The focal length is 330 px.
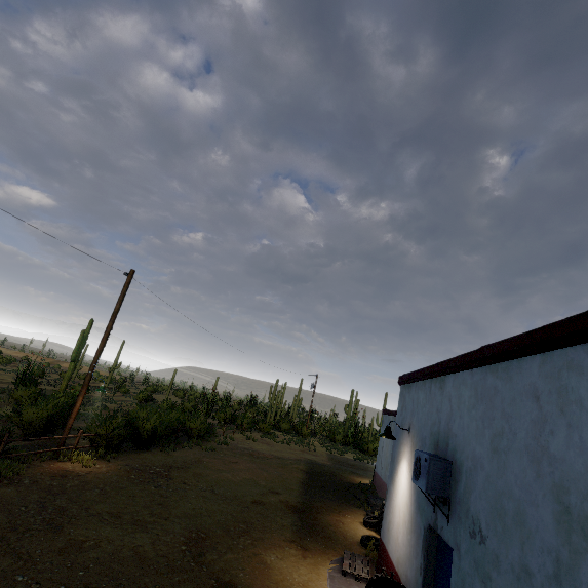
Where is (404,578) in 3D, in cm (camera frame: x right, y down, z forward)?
(218, 559, 630)

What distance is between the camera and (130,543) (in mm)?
7183

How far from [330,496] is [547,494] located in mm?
13558

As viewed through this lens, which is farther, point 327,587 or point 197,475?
point 197,475

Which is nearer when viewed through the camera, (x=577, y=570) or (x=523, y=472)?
(x=577, y=570)

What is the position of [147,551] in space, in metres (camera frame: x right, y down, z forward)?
(-3.11, 5.51, 7.02)

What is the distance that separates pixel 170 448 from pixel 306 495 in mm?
7587

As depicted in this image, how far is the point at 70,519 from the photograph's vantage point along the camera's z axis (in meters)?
7.73

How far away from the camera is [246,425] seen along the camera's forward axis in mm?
31537

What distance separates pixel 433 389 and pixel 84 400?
33.9 m

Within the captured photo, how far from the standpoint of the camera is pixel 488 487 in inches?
160

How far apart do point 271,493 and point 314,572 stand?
5599 mm

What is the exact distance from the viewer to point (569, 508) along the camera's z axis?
9.08ft

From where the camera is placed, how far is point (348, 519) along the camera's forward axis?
11.8 meters

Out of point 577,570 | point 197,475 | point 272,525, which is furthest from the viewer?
point 197,475

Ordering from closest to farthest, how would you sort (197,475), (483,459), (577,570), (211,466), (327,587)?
(577,570) < (483,459) < (327,587) < (197,475) < (211,466)

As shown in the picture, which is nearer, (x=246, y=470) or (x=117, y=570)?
(x=117, y=570)

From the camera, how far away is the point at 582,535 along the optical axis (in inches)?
102

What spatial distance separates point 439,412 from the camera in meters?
6.26

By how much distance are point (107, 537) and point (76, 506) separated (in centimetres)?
187

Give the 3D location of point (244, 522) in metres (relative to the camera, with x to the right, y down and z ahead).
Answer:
(-1.41, 6.68, 9.50)

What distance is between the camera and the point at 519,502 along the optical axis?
135 inches

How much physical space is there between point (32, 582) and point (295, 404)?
219 feet
